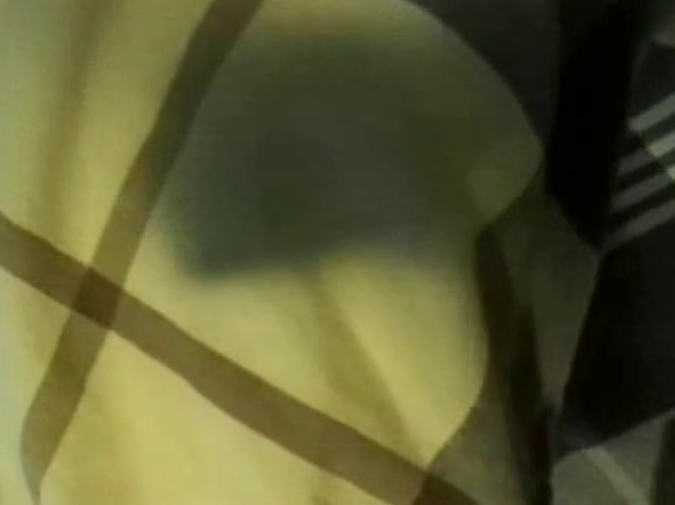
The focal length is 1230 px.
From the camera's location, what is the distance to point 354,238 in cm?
24.9

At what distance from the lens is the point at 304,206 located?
24.7 centimetres

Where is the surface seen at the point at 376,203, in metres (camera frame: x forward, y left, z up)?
(0.246, -0.007, 0.010)

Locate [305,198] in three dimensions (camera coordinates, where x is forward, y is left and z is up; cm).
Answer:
(24.6, 0.7, 1.1)

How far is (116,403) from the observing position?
265 millimetres

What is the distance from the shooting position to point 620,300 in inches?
18.14

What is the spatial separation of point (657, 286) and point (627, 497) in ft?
0.291

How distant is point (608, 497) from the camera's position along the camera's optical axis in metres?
0.492

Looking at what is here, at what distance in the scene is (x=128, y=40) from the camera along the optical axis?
24.2 cm

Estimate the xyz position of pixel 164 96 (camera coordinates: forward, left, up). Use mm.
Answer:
(244, 34, 31)

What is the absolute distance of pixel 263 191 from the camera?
0.247 meters

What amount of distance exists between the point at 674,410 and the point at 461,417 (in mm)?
225

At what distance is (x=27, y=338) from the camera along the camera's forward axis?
10.41 inches

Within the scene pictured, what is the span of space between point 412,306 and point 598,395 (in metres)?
0.242

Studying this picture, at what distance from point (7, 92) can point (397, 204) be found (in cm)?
8.3

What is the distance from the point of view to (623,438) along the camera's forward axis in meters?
0.486

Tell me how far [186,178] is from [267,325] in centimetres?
3.5

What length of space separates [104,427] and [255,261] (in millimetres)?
53
